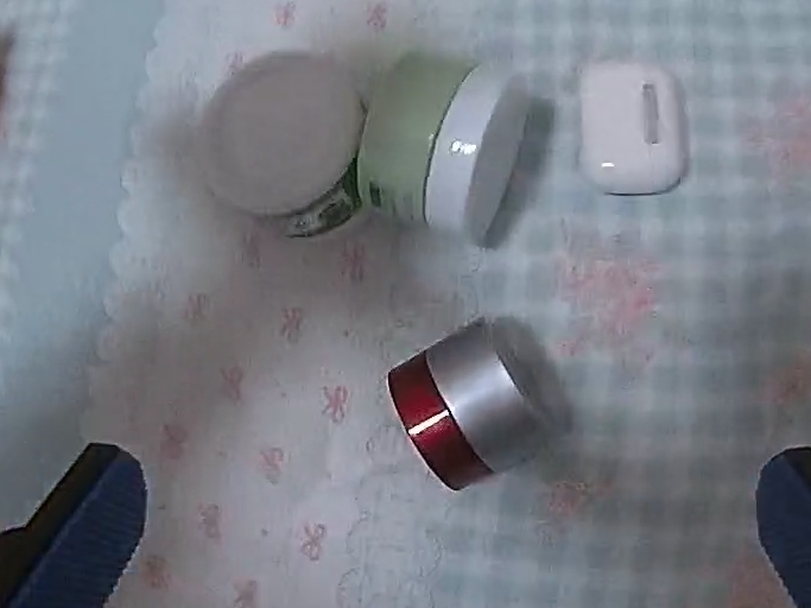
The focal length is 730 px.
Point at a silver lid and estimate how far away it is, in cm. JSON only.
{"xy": [468, 405], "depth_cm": 23.9}
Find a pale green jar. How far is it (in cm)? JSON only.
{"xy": [436, 147], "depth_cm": 24.9}
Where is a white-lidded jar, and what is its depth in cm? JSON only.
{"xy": [282, 132], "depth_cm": 26.8}
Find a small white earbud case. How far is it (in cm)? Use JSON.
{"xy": [632, 128], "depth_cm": 28.5}
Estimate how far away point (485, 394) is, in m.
0.24
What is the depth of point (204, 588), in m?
0.27
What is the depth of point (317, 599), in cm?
26.5
